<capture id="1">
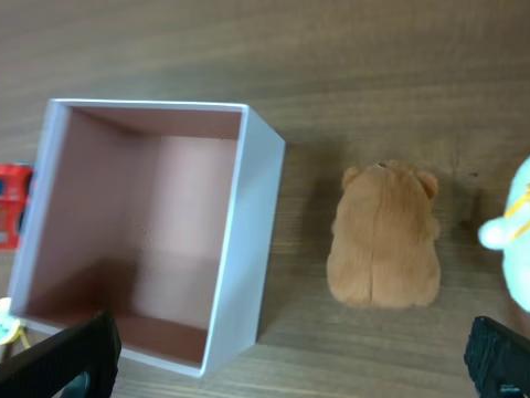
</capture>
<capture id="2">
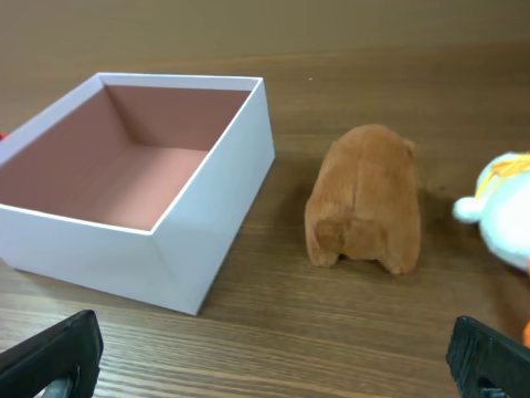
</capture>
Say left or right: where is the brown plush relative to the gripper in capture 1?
Right

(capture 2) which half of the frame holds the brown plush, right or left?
Right

